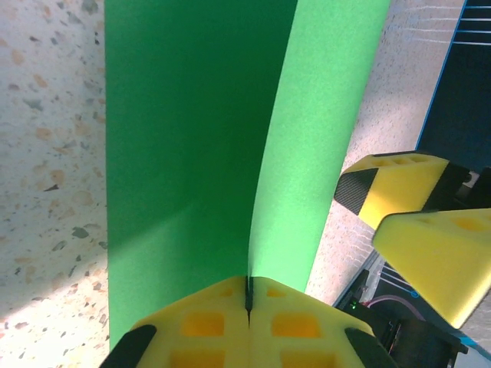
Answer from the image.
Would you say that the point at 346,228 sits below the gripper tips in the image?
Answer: no
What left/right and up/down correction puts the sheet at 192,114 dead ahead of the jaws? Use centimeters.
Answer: left 1.8, up 5.0
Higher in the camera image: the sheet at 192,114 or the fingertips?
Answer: the sheet at 192,114
